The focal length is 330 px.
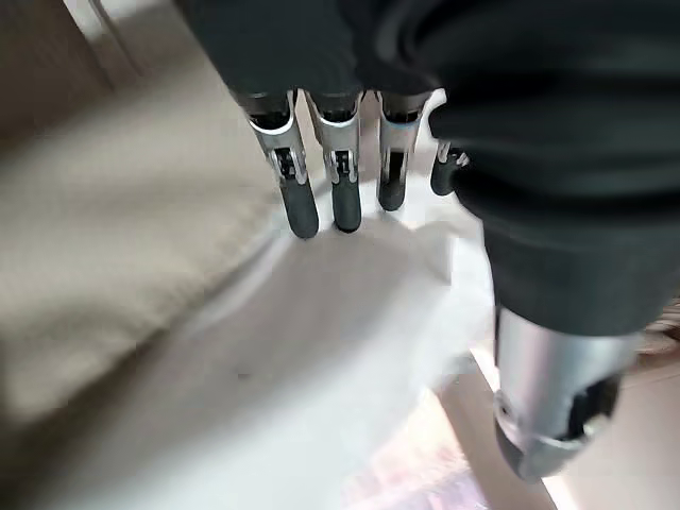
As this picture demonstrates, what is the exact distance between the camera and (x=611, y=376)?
0.116 metres

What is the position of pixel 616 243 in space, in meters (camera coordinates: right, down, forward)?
(0.064, -0.007, 0.079)

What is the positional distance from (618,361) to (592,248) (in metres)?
0.055

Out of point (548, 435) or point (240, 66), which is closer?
point (240, 66)

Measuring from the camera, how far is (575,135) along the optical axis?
2.63 inches

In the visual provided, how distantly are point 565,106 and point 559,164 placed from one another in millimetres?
12

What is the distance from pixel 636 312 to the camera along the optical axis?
108mm

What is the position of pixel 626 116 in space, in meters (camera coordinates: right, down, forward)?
(0.053, -0.030, 0.063)

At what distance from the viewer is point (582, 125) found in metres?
0.065

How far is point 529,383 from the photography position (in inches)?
5.02

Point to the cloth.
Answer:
(320, 352)

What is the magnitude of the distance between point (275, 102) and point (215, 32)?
34 millimetres

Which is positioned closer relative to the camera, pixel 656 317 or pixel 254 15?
pixel 254 15

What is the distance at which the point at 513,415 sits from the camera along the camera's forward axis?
0.473ft

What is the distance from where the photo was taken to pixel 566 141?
6.8 centimetres

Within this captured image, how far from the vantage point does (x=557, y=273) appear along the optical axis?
0.308 ft

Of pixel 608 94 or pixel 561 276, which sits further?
pixel 561 276

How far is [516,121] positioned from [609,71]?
0.055 ft
